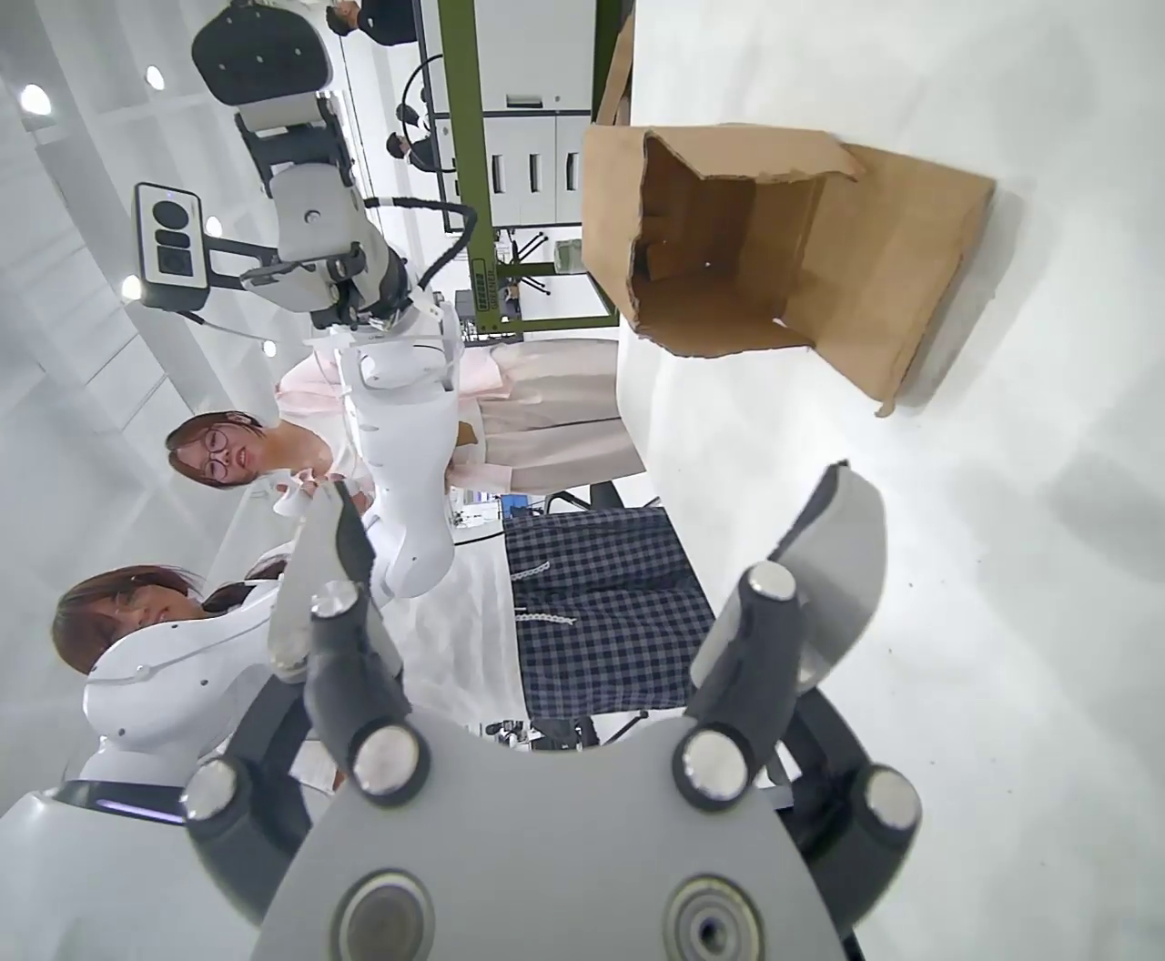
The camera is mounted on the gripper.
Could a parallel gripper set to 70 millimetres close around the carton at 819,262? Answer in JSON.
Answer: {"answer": false}
